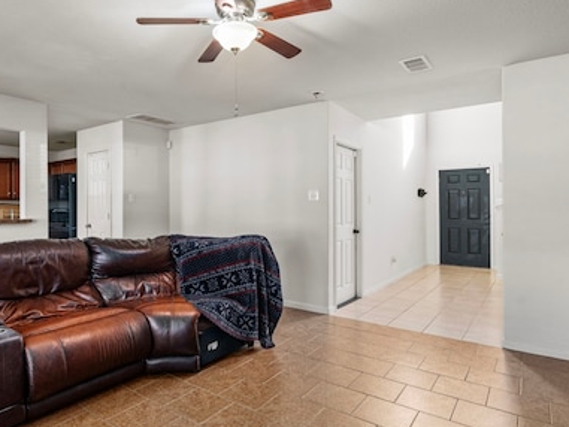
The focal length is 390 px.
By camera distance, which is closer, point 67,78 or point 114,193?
point 67,78

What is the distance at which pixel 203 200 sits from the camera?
5672 mm

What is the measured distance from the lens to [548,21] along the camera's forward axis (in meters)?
2.80

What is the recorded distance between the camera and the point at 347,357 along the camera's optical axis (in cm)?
331

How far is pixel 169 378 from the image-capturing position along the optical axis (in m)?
2.78

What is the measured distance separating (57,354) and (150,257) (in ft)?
4.34

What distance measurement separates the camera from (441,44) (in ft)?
10.3

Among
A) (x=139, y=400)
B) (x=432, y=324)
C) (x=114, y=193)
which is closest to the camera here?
(x=139, y=400)

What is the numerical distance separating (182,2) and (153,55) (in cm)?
94

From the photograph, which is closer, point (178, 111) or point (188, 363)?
point (188, 363)

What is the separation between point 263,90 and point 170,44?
1.37 metres

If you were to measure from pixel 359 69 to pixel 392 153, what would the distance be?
328cm

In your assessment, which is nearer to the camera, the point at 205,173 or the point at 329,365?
the point at 329,365

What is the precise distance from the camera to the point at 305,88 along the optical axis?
4155mm

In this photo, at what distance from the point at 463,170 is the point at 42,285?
7.79 m

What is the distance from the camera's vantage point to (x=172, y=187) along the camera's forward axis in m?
6.06

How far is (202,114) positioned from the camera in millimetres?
5135

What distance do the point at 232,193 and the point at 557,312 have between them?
369 centimetres

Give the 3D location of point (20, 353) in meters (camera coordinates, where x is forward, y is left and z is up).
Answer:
(2.01, 1.47, -0.78)

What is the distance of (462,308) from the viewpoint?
5.04m

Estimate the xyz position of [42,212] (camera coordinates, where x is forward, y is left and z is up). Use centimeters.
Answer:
(427, 285, 1)

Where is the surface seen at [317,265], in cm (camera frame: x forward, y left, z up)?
(474, -36, -62)

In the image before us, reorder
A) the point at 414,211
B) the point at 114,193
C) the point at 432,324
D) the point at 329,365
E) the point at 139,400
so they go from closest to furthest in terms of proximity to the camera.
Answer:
1. the point at 139,400
2. the point at 329,365
3. the point at 432,324
4. the point at 114,193
5. the point at 414,211
